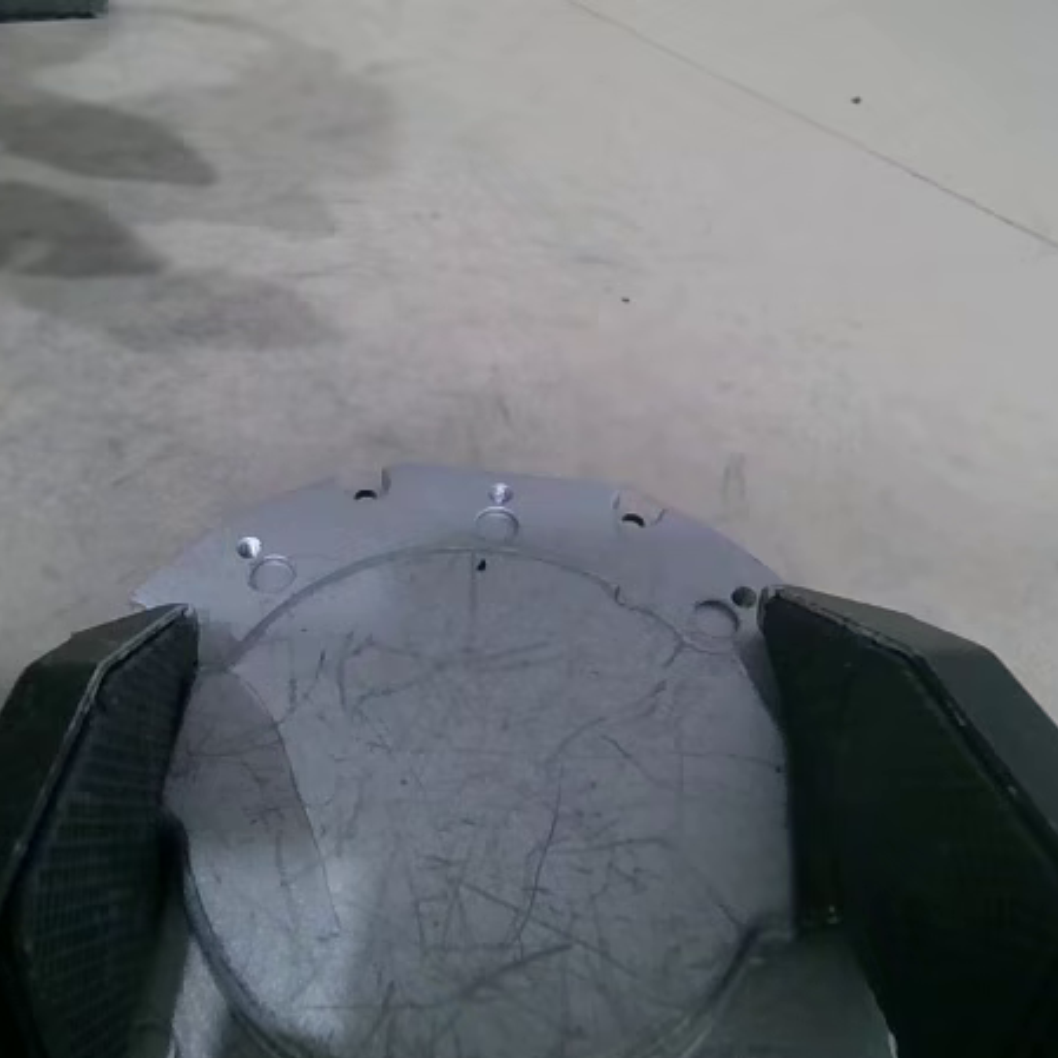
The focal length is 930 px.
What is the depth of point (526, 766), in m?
0.092
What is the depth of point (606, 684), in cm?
9.9
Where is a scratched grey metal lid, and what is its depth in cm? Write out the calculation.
Pixel: (481, 783)
Opposite edges: (169, 805), (784, 787)
Apparent size = sqrt((784 - 169)^2 + (805 - 787)^2) = 615 px
Real size ≈ 6.0 cm
Distance = focal length * real size / apparent size = 930 * 6.0 / 615 = 9.1 cm
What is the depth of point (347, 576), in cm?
11.1
